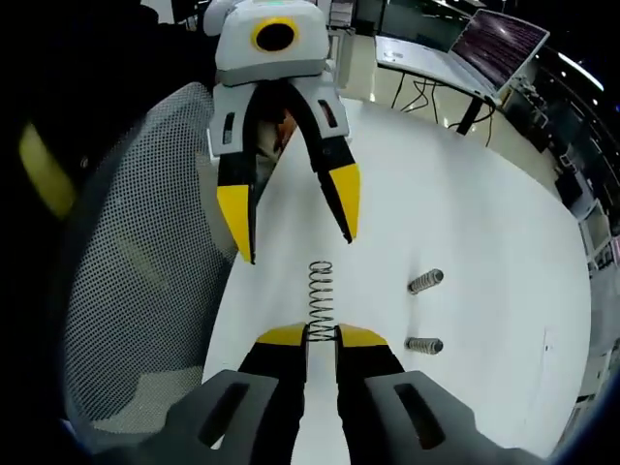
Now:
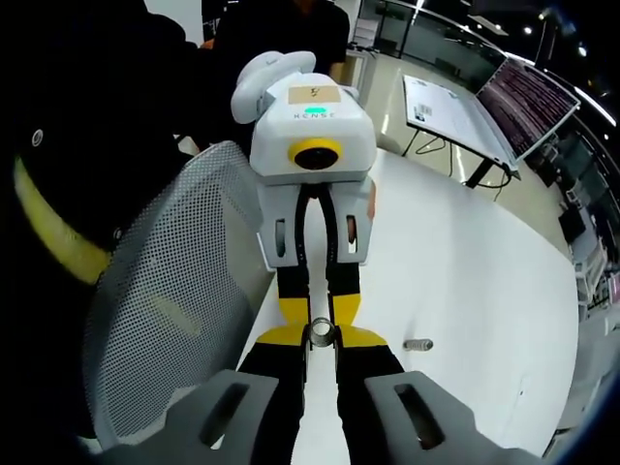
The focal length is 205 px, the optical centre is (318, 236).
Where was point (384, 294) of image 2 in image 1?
[379, 230]
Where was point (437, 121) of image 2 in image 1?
[410, 63]
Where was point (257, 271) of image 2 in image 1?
hidden
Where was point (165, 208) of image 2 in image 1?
[134, 148]
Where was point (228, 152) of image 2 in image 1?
[195, 94]
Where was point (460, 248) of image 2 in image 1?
[457, 184]
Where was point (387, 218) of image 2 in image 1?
[372, 157]
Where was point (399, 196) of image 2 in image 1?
[383, 137]
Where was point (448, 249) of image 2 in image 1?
[444, 184]
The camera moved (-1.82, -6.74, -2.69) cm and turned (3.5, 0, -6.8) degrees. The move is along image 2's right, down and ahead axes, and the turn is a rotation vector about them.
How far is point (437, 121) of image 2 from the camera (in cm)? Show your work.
Same point in image 1: (410, 63)
Lens distortion: too large to triangulate
Estimated depth ≈ 29.4 cm
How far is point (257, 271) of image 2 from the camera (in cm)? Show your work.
Same point in image 1: hidden, so can't triangulate
Estimated depth ≈ 28.3 cm
